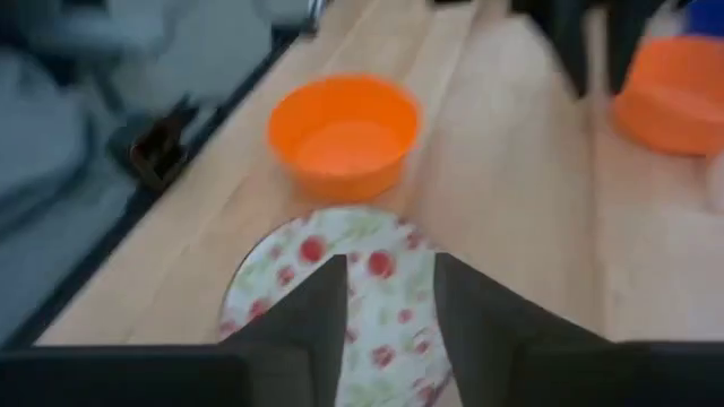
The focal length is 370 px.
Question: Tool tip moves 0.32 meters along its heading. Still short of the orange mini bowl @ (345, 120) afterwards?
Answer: no

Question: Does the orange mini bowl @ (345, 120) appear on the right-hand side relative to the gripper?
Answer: no

